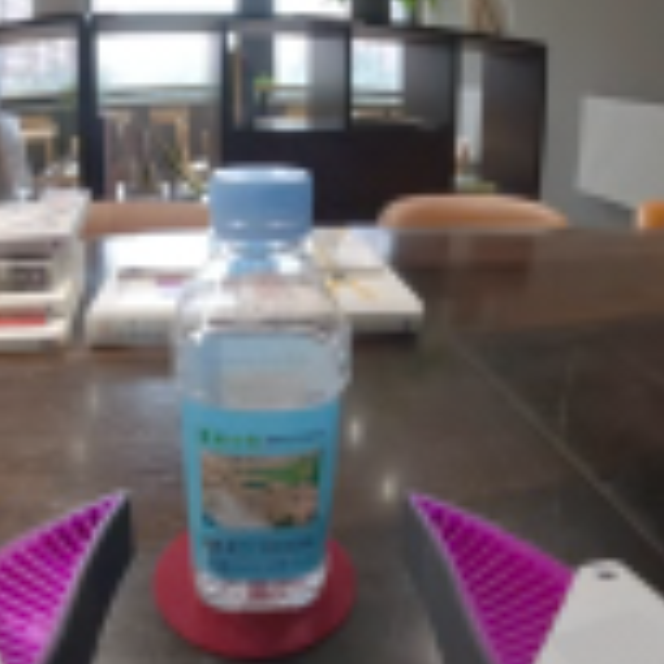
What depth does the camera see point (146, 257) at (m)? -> 0.556 meters
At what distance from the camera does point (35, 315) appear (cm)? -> 43.8 centimeters
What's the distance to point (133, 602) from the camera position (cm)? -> 21.7 centimeters
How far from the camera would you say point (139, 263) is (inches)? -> 21.3 inches
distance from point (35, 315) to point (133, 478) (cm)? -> 22.2 centimeters
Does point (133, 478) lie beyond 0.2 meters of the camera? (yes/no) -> Yes
